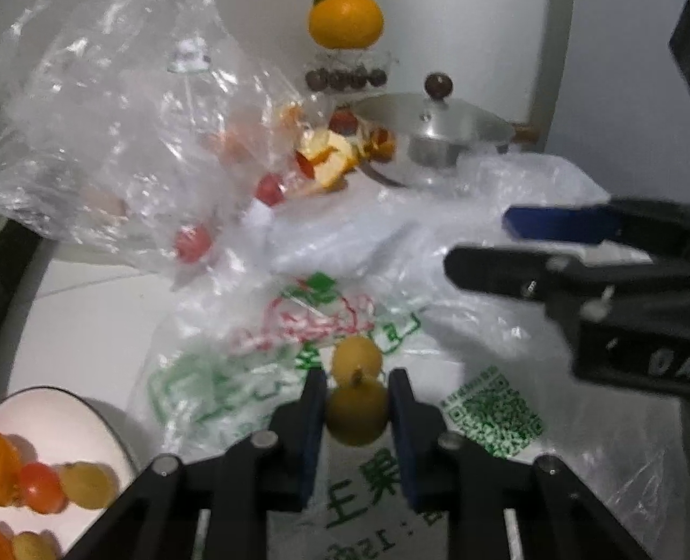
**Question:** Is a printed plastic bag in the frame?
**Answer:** yes

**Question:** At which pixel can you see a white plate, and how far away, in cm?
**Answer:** column 88, row 417, 10.8cm

